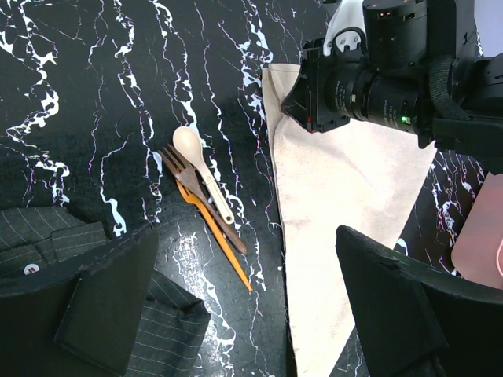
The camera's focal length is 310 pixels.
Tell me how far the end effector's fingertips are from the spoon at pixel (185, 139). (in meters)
0.249 m.

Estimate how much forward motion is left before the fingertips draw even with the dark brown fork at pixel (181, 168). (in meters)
0.168 m.

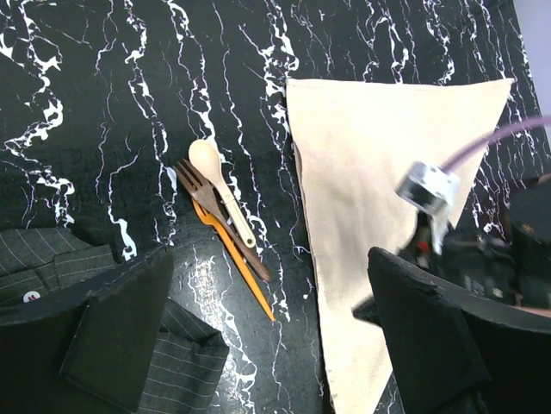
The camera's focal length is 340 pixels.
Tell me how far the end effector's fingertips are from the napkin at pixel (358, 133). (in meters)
0.371 m.

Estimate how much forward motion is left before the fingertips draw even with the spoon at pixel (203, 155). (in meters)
0.202 m.

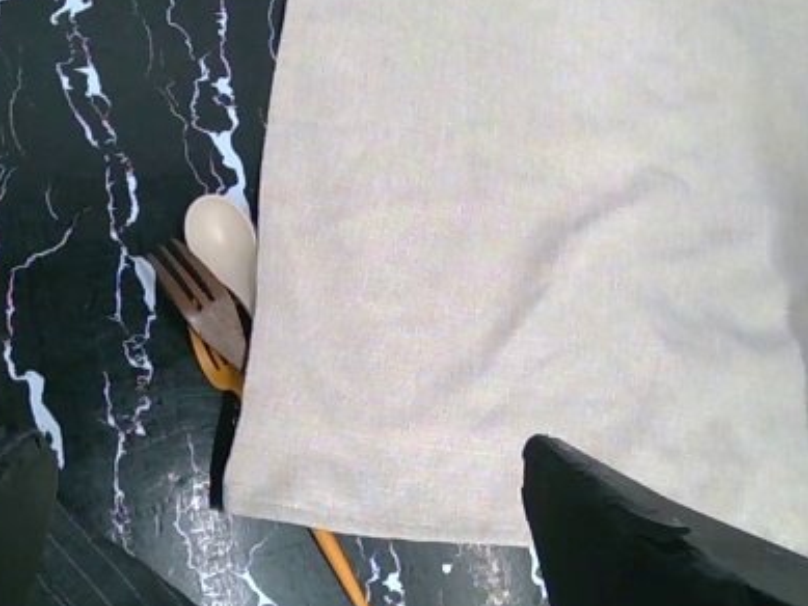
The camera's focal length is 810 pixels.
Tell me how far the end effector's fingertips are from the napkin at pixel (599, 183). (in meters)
0.392 m.

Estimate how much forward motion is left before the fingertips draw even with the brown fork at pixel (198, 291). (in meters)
0.184 m.

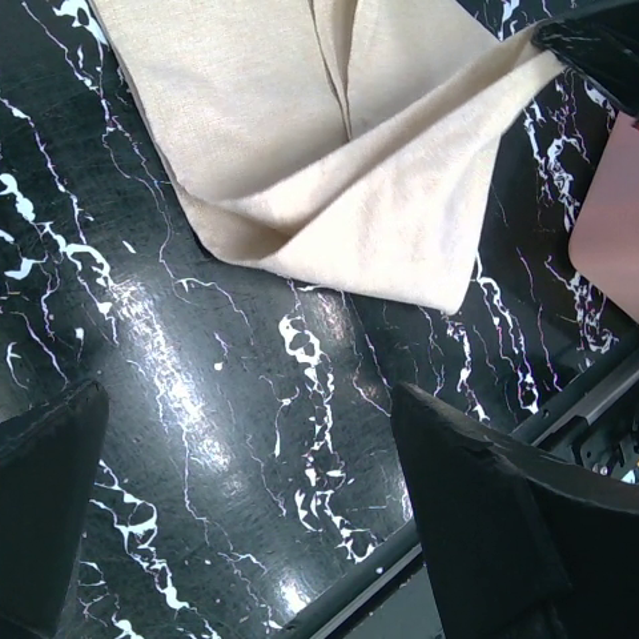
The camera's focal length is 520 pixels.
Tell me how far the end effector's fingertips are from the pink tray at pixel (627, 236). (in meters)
0.423 m.

